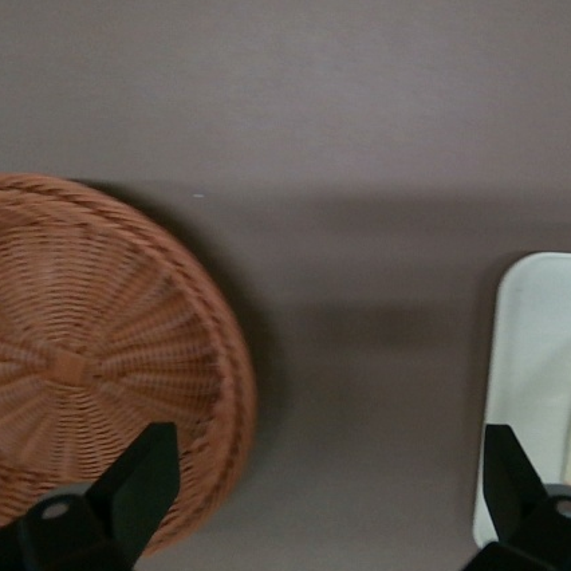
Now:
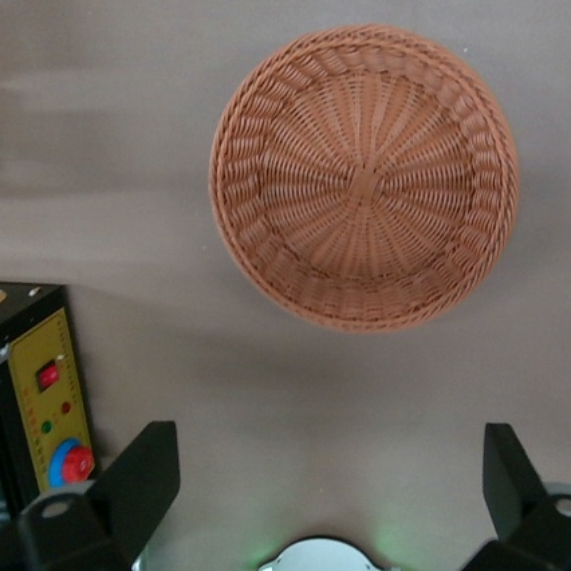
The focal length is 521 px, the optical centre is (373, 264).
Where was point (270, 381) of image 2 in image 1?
out of view
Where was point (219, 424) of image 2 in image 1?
out of view
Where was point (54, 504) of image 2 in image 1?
on the gripper
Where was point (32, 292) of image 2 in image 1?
out of view
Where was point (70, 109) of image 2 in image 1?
out of view
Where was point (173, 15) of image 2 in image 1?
out of view
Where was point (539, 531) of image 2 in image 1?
on the gripper
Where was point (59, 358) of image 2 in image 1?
out of view
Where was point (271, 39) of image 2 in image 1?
out of view
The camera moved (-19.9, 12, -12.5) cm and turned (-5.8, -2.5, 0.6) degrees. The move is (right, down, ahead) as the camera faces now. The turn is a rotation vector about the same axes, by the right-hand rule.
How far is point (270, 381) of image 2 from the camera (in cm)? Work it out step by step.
Match in image 1: out of view, so can't triangulate
Depth by eye ≈ 63.5 cm
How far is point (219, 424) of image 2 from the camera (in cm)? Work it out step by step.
Match in image 1: out of view, so can't triangulate
Depth by eye ≈ 66.1 cm
